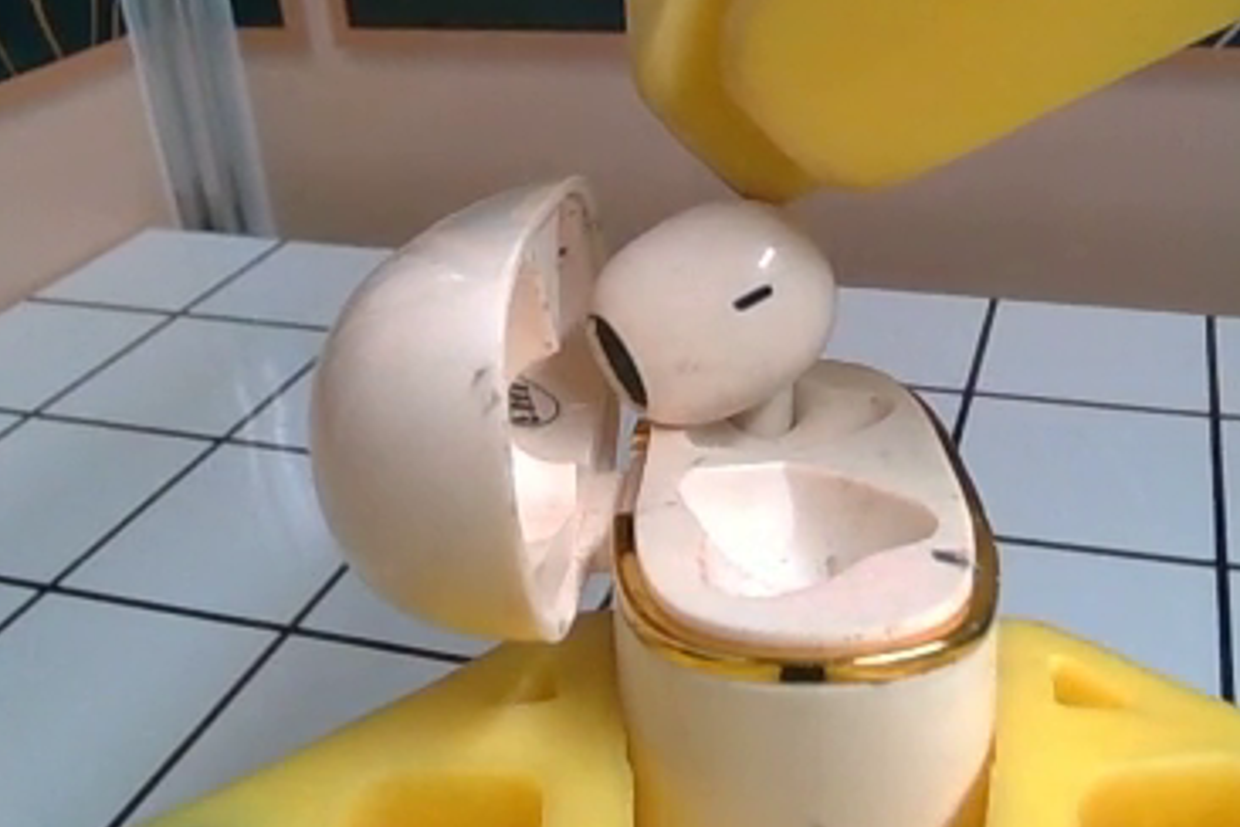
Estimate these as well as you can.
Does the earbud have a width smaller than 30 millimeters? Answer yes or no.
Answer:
Yes.
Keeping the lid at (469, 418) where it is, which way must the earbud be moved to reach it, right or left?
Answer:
left
